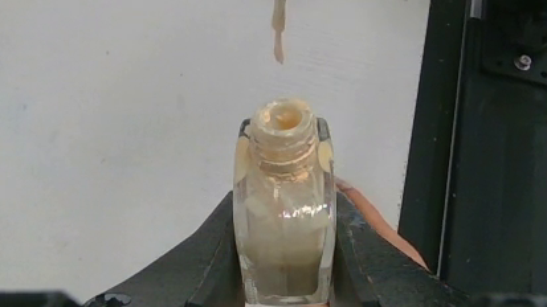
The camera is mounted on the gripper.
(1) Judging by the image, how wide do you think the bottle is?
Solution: To grasp the bottle, the gripper must open about 2.1 cm.
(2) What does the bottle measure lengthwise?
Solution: At full length, the bottle measures close to 4.6 cm.
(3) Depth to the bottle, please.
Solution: Seen from the camera, the bottle lies at a depth of 10.6 cm.
